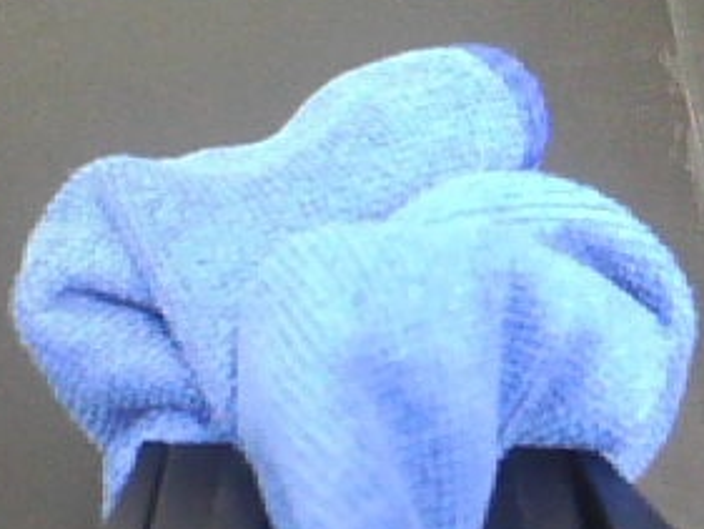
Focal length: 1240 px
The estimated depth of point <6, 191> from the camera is 411 millimeters.
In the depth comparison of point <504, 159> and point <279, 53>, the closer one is point <504, 159>.
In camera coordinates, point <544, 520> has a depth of 106 millimeters.
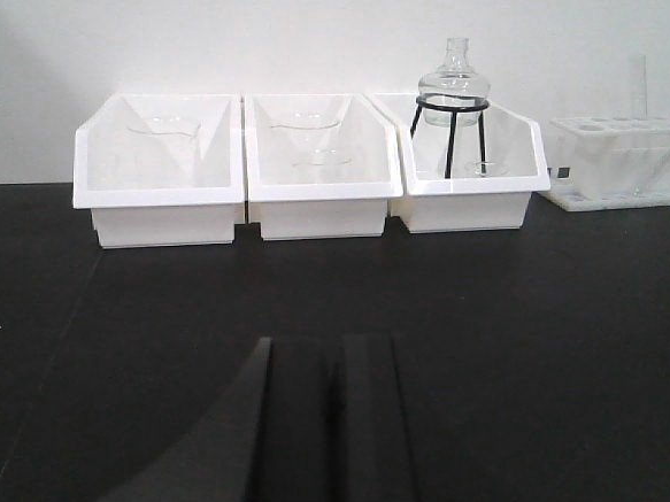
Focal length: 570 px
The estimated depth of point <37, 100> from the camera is 685 millimeters.
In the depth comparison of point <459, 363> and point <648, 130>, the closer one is point <459, 363>.
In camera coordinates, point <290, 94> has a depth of 709 millimeters.
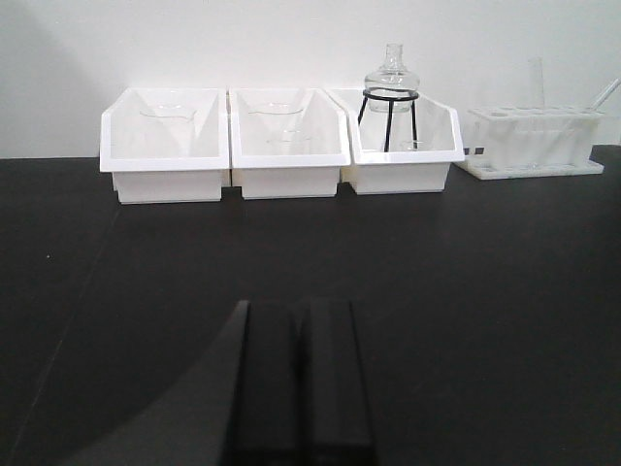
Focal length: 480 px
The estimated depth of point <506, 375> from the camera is 359 millimeters.
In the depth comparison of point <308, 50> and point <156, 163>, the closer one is point <156, 163>.
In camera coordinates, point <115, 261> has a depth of 495 millimeters.
